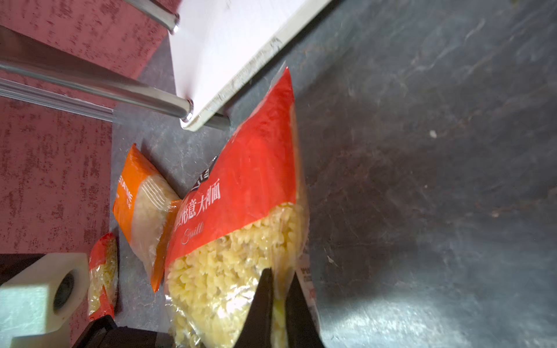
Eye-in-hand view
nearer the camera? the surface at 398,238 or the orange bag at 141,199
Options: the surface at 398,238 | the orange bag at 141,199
the surface at 398,238
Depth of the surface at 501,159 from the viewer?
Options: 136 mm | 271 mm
136 mm
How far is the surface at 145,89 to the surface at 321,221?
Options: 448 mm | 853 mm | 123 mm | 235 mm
235 mm
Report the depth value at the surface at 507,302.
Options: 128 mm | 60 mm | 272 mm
128 mm
